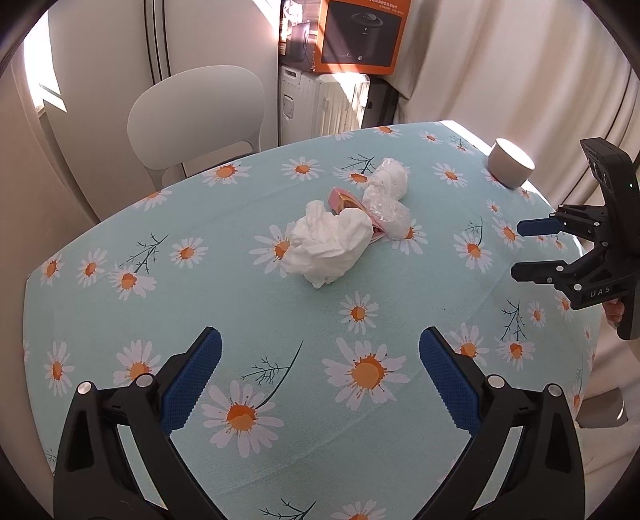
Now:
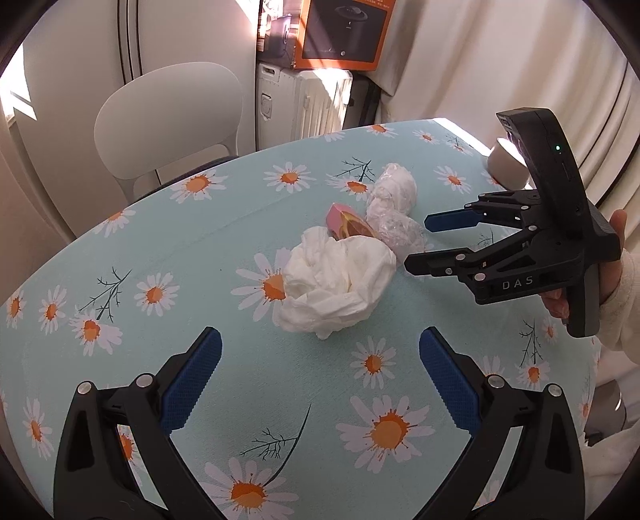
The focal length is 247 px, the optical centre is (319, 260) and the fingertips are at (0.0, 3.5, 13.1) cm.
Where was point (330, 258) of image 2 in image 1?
[325, 223]
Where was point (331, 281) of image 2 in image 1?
[323, 238]
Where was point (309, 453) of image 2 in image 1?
[297, 382]
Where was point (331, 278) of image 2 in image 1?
[323, 236]
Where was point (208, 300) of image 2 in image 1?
[230, 257]
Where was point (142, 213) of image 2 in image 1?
[178, 193]
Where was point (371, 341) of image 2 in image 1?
[357, 295]
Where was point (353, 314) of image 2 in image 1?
[334, 257]
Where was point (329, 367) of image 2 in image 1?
[321, 311]
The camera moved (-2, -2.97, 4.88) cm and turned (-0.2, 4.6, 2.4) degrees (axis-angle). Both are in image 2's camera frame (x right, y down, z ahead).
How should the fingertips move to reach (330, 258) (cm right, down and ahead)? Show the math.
Same point in image 1: (325, 223)
Lens distortion: small
With the camera's turn undone = (325, 223) rotated by (0.2, -4.6, -2.4) degrees = (304, 222)
Parallax in y = 222 − 258 = -36 px
Pixels from centre = 222 − 260 = -38 px
Depth = (focal length × move down − pixels from centre × move ahead) ÷ parallax = (247 × (-2.97) − (-38) × 4.88) ÷ (-36) = (-733.59 − (-185.44)) ÷ (-36) = -548.15 ÷ (-36) = 15.2 cm
Right of the camera = (x − centre x) × depth ÷ focal length = (330 − 319) × 15.2 ÷ 247 = 0.7 cm
Down from the camera = (y − centre y) × depth ÷ focal length = (258 − 260) × 15.2 ÷ 247 = -0.1 cm
Offset = (right, down, depth) − fingertips = (0.7, -0.1, 15.2) − (0.0, 3.5, 13.1) = (0.7, -3.6, 2.1) cm
Would closing now pinch that exact spot? no
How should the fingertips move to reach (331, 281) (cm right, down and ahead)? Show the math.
Same point in image 1: (323, 238)
Lens distortion: small
With the camera's turn undone = (323, 238) rotated by (0.2, -4.6, -2.4) degrees = (302, 237)
Parallax in y = 237 − 281 = -44 px
Pixels from centre = 237 − 260 = -23 px
Depth = (focal length × move down − pixels from centre × move ahead) ÷ parallax = (247 × (-2.97) − (-23) × 4.88) ÷ (-44) = (-733.59 − (-112.24)) ÷ (-44) = -621.35 ÷ (-44) = 14.1 cm
Right of the camera = (x − centre x) × depth ÷ focal length = (331 − 319) × 14.1 ÷ 247 = 0.7 cm
Down from the camera = (y − centre y) × depth ÷ focal length = (281 − 260) × 14.1 ÷ 247 = 1.2 cm
Offset = (right, down, depth) − fingertips = (0.7, 1.2, 14.1) − (0.0, 3.5, 13.1) = (0.7, -2.3, 1.0) cm
Would closing now pinch that exact spot? no
